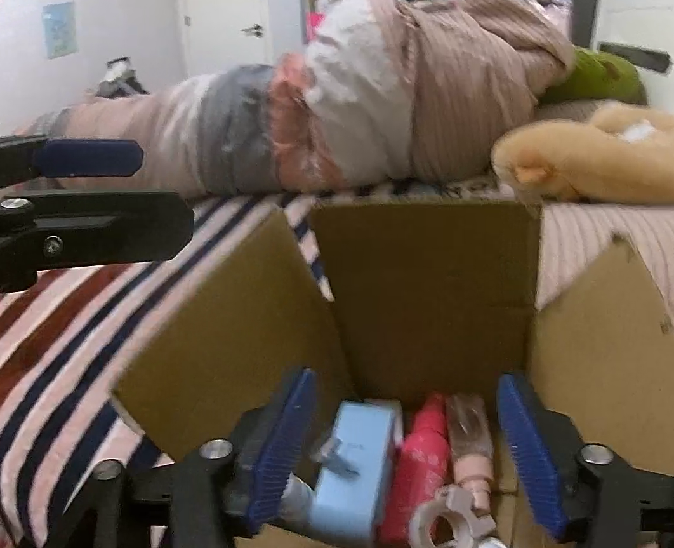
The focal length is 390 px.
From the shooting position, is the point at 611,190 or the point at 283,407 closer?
the point at 283,407

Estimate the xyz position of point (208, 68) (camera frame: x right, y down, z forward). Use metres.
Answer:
(-1.245, -1.852, 3.101)

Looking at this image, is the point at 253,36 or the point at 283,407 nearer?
the point at 283,407

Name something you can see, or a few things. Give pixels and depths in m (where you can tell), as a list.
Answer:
- tape dispenser [454,522]: 0.187 m
- clear pink bottle [471,446]
- blue case [354,468]: 0.173 m
- box [428,288]: 0.223 m
- red bottle [424,452]: 0.220 m

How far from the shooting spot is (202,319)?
6.52 inches

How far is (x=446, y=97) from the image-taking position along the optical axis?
537 mm

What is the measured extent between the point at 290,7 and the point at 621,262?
3.307 m

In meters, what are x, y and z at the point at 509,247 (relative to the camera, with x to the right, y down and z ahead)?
(0.089, -0.014, 0.188)

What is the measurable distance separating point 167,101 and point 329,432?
712mm

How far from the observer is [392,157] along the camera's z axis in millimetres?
634

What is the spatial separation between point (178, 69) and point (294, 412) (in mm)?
3810

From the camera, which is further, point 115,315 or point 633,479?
point 115,315

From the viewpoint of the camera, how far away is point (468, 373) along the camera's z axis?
246mm

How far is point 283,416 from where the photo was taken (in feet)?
0.304

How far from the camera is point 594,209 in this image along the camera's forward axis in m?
0.336

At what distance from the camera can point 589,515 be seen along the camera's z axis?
5.2 centimetres

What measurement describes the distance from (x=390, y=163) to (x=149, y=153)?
1.541 ft

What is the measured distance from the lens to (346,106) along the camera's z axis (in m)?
0.563
